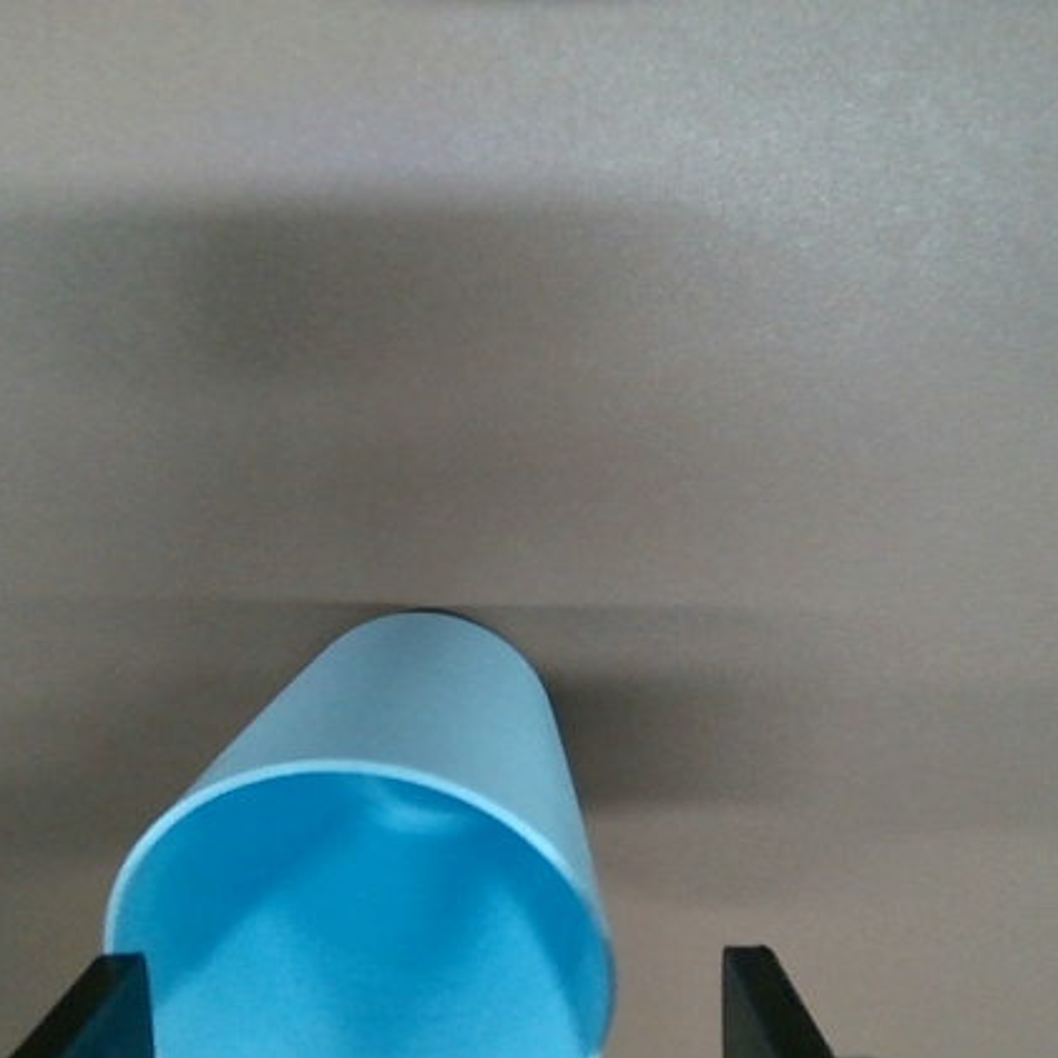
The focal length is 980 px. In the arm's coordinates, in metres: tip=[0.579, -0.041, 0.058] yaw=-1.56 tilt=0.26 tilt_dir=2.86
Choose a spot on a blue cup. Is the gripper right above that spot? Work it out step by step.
Blue cup: pixel (360, 910)
Where the gripper would land: (474, 768)
Offset right in the picture: about -0.022 m
Offset up in the picture: about -0.017 m
Picture right, in the arm's axes = (cos(yaw), sin(yaw)) = (cos(-1.56), sin(-1.56)) = (0.011, -1.000)
Picture up, in the arm's axes = (-sin(yaw), cos(yaw)) = (1.000, 0.011)
Move = offset right * picture right + offset up * picture up = -0.022 * (0.011, -1.000) + (-0.017) * (1.000, 0.011) = (-0.017, 0.022) m
New position = tip + move = (0.579, -0.041) + (-0.017, 0.022) = (0.562, -0.019) m
Distance to move = sqrt((-0.017)^2 + 0.022^2) = 0.028 m
Lined up (within 0.02 m)? 0.028 >= 0.02, so no
